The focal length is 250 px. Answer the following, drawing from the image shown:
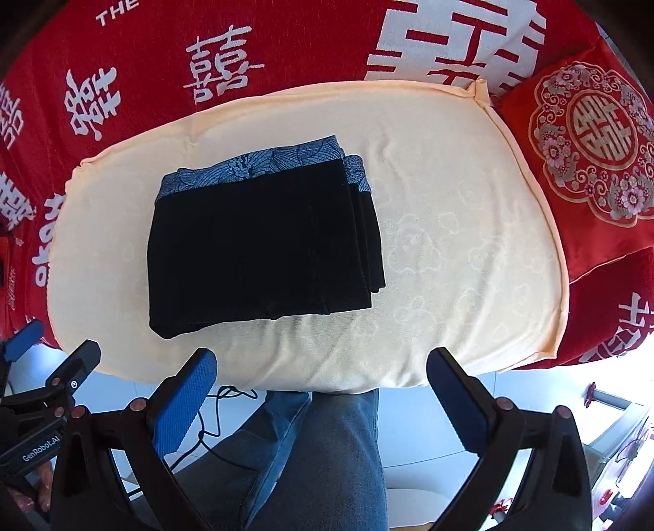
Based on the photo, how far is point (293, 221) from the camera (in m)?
0.250

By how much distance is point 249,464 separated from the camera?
1.076 ft

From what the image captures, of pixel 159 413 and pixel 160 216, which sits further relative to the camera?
pixel 160 216

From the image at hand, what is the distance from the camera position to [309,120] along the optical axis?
1.157 ft

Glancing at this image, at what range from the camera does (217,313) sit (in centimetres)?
25.0

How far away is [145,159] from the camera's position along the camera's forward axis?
385mm

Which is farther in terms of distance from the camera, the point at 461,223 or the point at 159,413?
the point at 461,223

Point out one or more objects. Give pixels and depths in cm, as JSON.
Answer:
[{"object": "cream cushion", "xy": [450, 253], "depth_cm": 30.1}, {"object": "black pants", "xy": [262, 241], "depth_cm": 25.2}]

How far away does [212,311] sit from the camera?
25.0 centimetres

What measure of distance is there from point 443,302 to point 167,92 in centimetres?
59.9

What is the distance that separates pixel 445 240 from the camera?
0.993 ft

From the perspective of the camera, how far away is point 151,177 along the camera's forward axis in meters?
0.379

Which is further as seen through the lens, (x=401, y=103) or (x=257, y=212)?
(x=401, y=103)

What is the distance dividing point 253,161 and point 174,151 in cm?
26.7

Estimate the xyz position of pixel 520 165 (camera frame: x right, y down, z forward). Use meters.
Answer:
(0.353, -0.205, 0.313)

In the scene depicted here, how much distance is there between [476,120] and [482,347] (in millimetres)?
401

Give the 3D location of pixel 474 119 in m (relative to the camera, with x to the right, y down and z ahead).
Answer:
(0.282, -0.298, 0.337)

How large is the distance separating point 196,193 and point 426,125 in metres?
0.361
